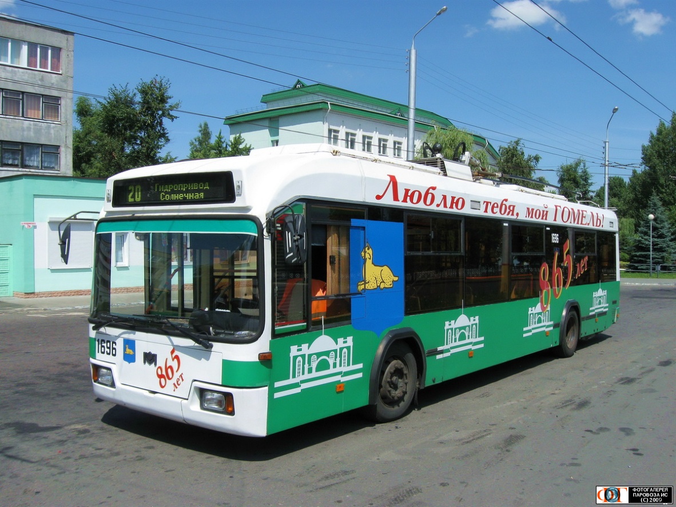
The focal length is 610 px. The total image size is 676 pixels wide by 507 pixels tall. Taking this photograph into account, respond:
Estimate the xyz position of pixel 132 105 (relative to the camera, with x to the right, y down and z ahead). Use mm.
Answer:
(-9537, -6871, 28281)

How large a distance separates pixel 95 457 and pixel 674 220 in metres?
61.0

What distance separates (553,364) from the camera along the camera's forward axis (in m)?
10.9

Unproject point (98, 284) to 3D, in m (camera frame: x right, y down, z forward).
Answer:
(-2.48, 0.32, 6.31)

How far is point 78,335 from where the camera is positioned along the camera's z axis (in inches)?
531

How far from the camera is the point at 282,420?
18.0 feet

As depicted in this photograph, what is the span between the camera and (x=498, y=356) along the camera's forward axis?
904cm

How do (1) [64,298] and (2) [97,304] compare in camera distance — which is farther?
(1) [64,298]

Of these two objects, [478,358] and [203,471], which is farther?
[478,358]

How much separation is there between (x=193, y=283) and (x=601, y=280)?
32.6 ft

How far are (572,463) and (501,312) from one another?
140 inches

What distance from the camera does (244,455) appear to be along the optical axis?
578 centimetres

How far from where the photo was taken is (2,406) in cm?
732

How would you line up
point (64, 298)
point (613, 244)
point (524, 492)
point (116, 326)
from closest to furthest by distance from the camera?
point (524, 492)
point (116, 326)
point (613, 244)
point (64, 298)

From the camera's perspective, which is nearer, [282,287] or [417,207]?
[282,287]

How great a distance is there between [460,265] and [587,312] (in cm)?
540

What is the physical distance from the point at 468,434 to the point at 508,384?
2.93m

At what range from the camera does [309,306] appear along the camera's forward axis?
227 inches

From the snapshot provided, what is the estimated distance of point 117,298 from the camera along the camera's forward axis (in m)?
6.27

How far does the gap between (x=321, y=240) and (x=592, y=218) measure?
854 cm

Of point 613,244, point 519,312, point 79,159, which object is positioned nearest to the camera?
point 519,312

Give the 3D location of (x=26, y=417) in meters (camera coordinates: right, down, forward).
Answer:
(-3.52, 1.85, 6.89)

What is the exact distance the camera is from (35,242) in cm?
2269
